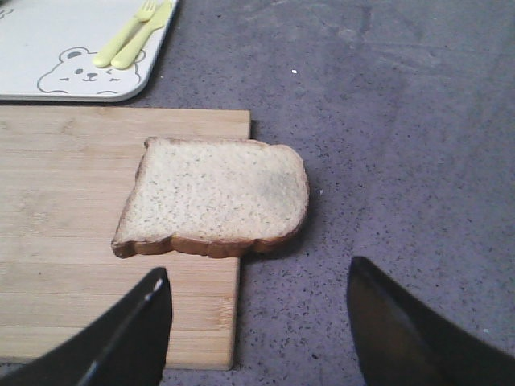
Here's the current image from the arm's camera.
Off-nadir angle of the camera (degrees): 39 degrees
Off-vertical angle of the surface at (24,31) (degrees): 90 degrees
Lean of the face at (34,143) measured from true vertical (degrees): 88 degrees
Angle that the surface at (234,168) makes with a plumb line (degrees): 89 degrees
